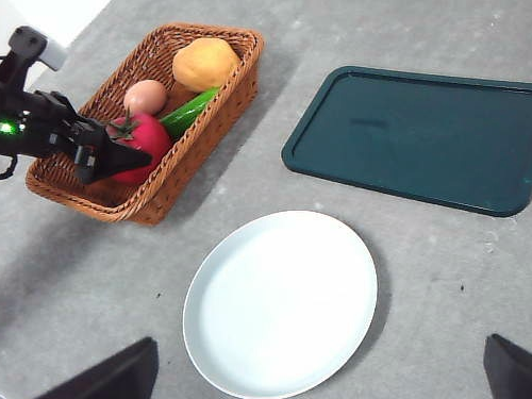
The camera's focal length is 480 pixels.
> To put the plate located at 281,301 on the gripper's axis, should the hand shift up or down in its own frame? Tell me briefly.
Move down.
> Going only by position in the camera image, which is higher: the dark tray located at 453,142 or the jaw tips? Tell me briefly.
The dark tray located at 453,142 is higher in the camera image.
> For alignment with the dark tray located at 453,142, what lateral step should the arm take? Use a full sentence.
In the left-right direction, the dark tray is displaced from the claw by 135 mm right.
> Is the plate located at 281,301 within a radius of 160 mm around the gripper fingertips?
No.
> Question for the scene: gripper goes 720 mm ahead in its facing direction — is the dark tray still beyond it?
No.
